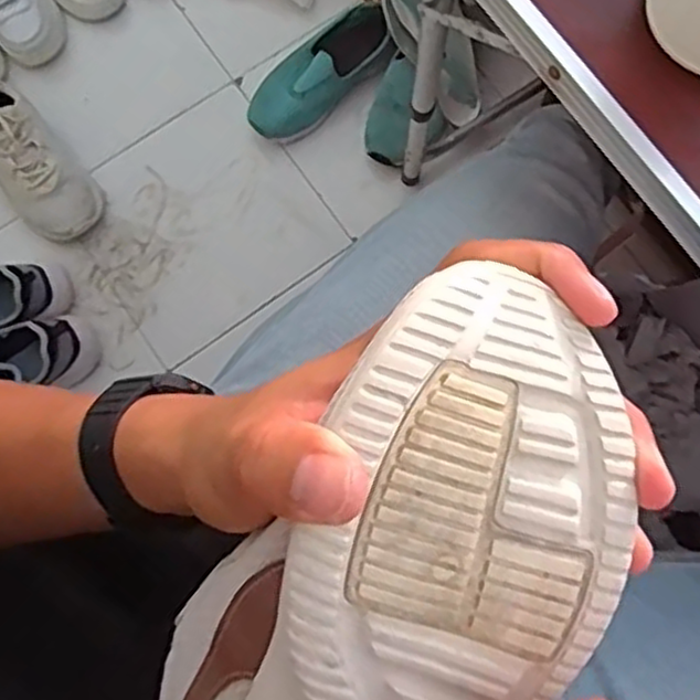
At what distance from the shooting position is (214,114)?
1.061 metres

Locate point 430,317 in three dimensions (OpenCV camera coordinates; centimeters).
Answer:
(2.1, -0.9, 19.7)

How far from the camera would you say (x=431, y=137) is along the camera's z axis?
3.256 feet

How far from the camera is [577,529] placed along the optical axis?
0.221 m

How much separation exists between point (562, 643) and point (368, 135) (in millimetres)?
841

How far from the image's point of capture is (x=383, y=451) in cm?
19.5

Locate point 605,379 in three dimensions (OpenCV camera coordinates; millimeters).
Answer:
(74, 8, 218)

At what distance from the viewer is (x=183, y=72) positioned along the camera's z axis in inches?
42.21

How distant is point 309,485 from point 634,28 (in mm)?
372

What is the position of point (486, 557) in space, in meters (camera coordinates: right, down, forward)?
(0.038, 0.054, 0.213)

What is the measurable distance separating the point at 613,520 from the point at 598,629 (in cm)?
3.7

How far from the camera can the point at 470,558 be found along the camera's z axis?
8.33 inches

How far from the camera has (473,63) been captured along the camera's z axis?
3.136ft

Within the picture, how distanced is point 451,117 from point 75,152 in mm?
514

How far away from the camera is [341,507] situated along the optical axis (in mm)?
178

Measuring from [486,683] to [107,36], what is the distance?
3.541ft

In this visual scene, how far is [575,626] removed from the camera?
0.771 feet
